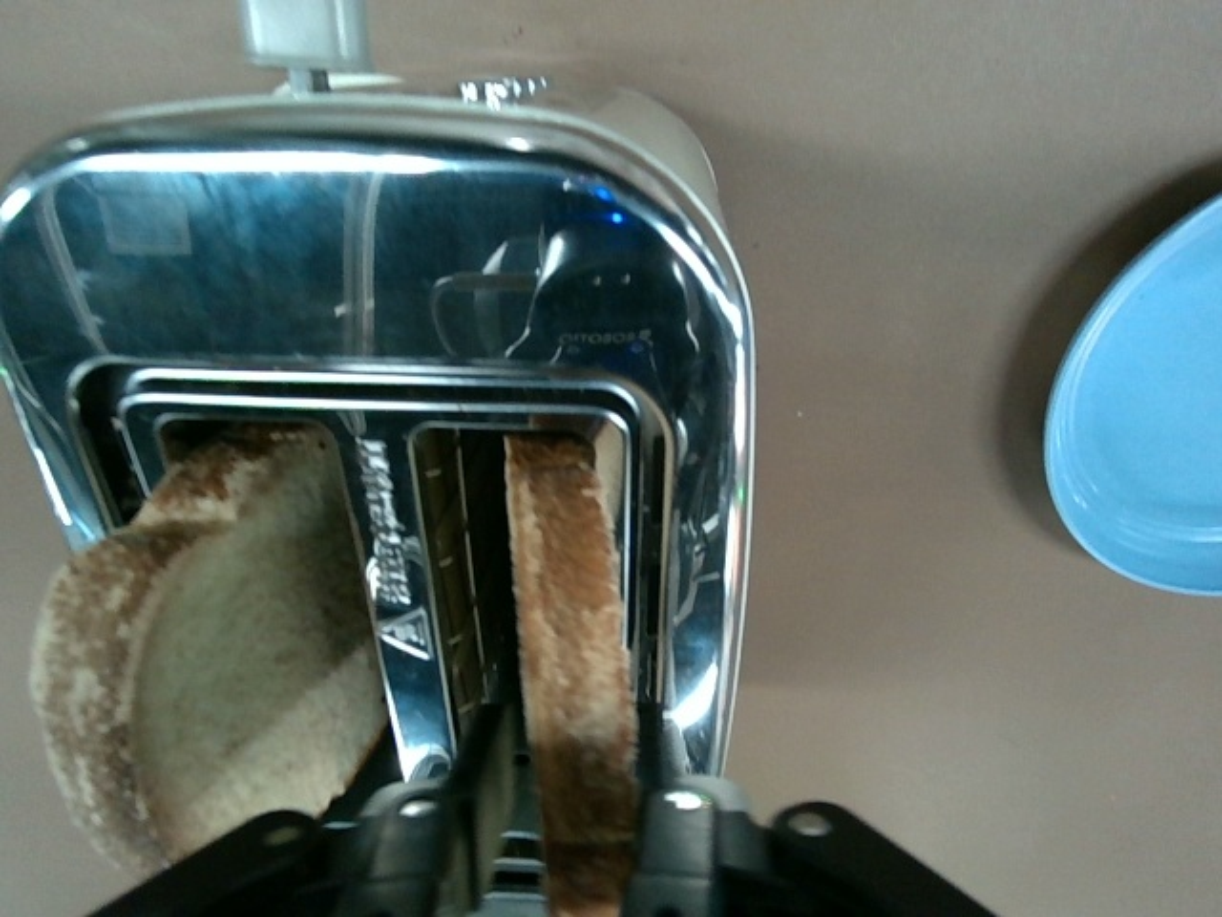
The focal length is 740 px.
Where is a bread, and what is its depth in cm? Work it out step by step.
Position in the image: (566, 564)
Opposite edges: (522, 679), (628, 668)
Apparent size = sqrt((628 - 522)^2 + (679 - 668)^2) = 107 px
Actual size: about 1.7 cm
Distance = focal length * actual size / apparent size = 740 * 1.7 / 107 = 11.8 cm
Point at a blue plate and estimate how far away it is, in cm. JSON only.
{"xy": [1135, 409], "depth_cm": 31.8}
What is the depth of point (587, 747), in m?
0.116
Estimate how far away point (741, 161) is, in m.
0.286
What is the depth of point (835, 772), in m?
0.450
